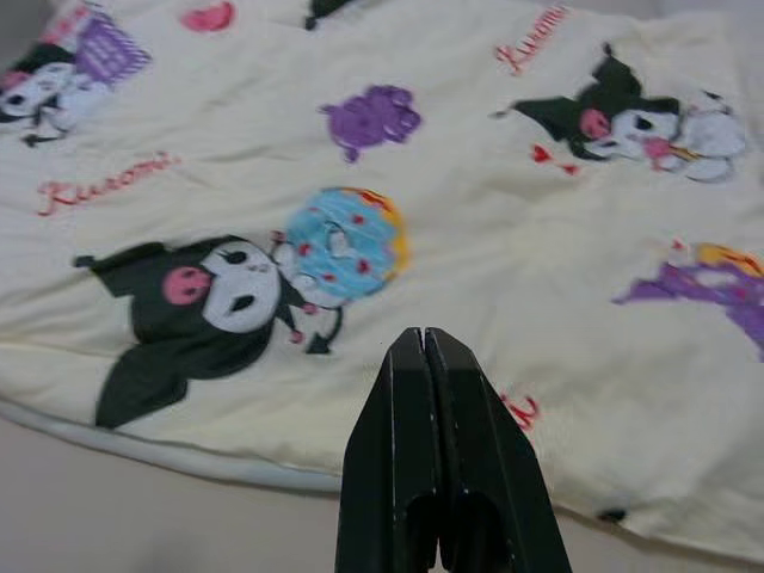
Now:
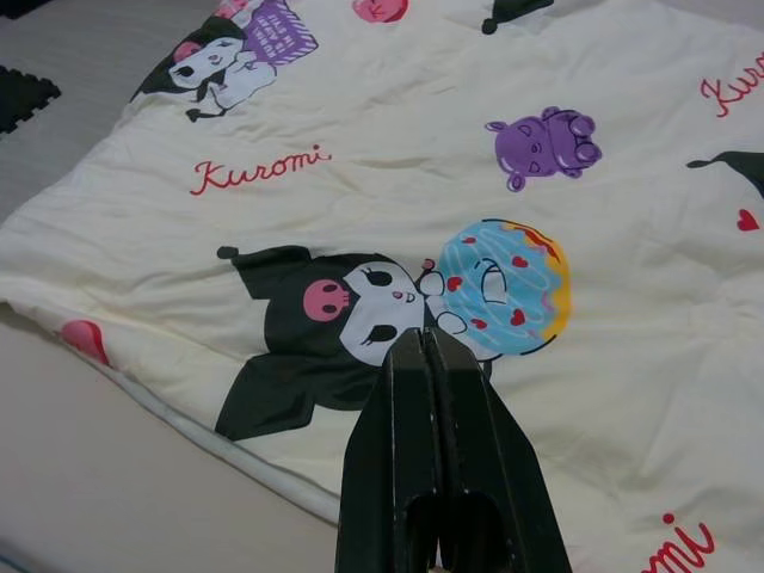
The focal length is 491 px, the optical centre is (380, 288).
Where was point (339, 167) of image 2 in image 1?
[186, 167]
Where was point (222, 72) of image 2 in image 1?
[56, 96]
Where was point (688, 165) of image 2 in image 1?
[490, 116]
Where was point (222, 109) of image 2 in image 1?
[61, 131]
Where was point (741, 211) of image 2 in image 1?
[536, 147]
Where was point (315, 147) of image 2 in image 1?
[160, 153]
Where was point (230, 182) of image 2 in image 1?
[79, 197]
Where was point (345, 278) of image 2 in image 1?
[202, 263]
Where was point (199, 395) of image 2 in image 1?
[71, 396]
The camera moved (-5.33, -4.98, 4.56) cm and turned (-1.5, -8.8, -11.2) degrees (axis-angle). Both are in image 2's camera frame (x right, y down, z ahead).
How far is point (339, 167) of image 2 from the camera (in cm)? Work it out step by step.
In image 1: (186, 167)
Lens distortion: small
With the camera's turn undone = (186, 167) rotated by (1.5, 8.8, 11.2) degrees = (294, 132)
Disparity in x = 294 - 339 = -45 px
Pixels from centre = 294 - 380 = -86 px
Depth = (focal length * move right - pixels from centre * move ahead) / disparity = (491 * (-5.33) - (-86) * 4.56) / (-45) = (-2617.03 - (-392.16)) / (-45) = -2224.87 / (-45) = 49.4 cm
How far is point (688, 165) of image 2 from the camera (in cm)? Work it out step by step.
In image 1: (490, 116)
Lens distortion: small
With the camera's turn undone = (490, 116) rotated by (1.5, 8.8, 11.2) degrees = (609, 126)
Disparity in x = 609 - 688 = -79 px
Pixels from centre = 609 - 380 = 229 px
Depth = (focal length * move right - pixels from centre * move ahead) / disparity = (491 * (-5.33) - 229 * 4.56) / (-79) = (-2617.03 - 1044.24) / (-79) = -3661.27 / (-79) = 46.3 cm
